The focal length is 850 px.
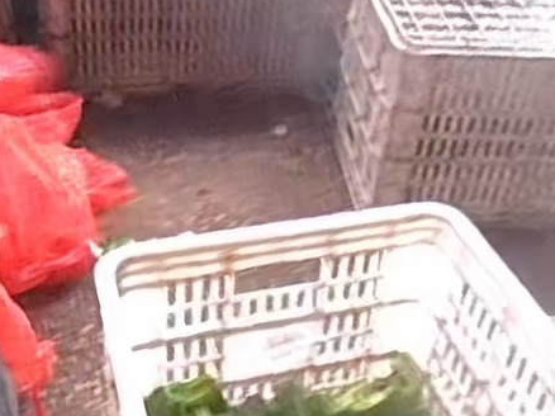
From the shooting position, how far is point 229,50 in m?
1.500

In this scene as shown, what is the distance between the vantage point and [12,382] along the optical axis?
894 mm

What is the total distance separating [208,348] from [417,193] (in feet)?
1.603

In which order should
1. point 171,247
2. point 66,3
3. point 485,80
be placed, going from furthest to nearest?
point 66,3 > point 485,80 > point 171,247

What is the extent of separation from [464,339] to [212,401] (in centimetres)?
24.8

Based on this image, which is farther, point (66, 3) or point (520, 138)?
point (66, 3)

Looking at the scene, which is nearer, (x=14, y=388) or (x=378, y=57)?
(x=14, y=388)

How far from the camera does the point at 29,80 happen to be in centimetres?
126.0

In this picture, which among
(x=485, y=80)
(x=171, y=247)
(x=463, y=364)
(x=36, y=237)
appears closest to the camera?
(x=171, y=247)

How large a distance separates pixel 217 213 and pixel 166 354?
1.442ft

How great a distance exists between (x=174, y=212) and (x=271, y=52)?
42.6 cm

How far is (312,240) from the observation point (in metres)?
0.780

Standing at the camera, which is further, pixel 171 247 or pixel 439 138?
pixel 439 138

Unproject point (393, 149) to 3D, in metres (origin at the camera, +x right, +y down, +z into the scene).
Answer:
(0.157, -0.080, 1.167)

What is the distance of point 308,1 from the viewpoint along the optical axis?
4.784 ft

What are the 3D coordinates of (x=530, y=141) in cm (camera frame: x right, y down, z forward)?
(34.6, -9.2, 119.3)

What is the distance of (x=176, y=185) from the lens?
4.109 feet

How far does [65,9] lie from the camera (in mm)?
1404

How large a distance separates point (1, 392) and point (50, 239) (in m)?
0.238

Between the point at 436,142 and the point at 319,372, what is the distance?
411mm

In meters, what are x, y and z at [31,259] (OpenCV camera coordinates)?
(-0.300, 0.063, 1.020)

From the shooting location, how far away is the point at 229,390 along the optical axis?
878mm

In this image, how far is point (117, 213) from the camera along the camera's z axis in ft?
3.874
